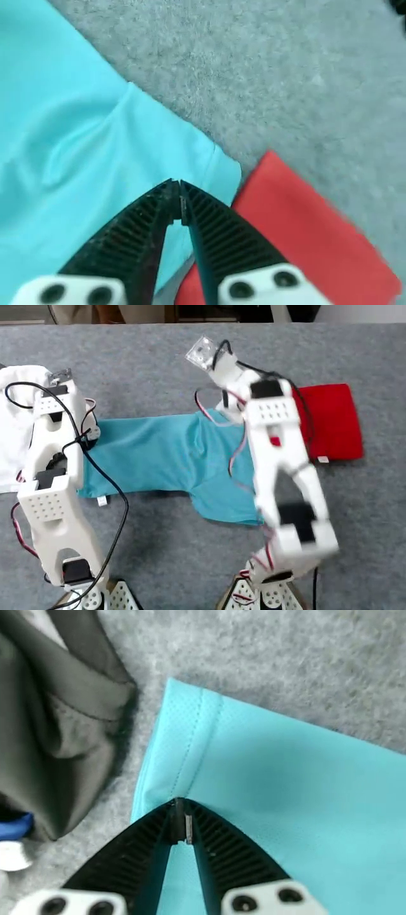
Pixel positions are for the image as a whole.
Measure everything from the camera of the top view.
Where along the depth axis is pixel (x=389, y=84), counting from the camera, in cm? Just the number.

27.1

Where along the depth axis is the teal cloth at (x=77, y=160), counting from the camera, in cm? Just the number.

19.4

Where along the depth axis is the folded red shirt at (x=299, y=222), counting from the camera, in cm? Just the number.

23.4

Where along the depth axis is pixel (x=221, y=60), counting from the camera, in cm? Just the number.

22.2

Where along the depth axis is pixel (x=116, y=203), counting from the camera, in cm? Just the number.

19.8

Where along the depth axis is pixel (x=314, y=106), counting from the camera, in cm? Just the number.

24.9

